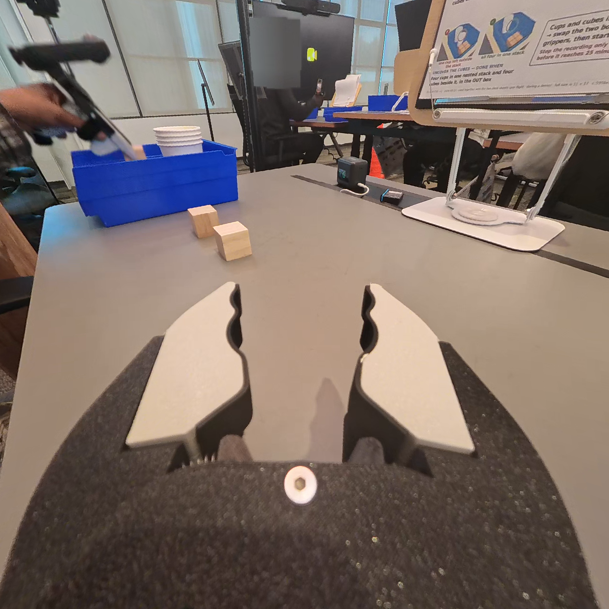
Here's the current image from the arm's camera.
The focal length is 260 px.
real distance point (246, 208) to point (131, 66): 511.1 centimeters.
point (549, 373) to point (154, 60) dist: 569.2 centimeters.
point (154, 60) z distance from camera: 383.1 centimeters.
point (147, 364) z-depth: 7.8 centimeters.
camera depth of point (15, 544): 4.4 centimeters.
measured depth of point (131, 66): 372.5 centimeters.
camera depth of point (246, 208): 54.7 centimeters.
